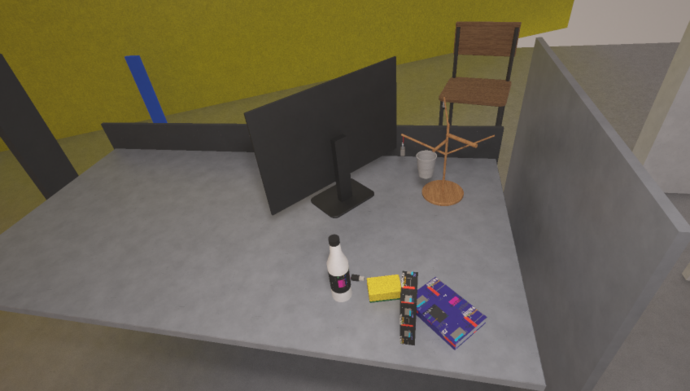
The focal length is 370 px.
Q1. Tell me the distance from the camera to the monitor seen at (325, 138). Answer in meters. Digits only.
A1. 1.29

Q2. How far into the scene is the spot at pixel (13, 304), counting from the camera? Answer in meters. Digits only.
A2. 1.19

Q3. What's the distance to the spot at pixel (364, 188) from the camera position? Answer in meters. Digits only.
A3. 1.51

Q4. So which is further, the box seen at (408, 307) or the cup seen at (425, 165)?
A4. cup

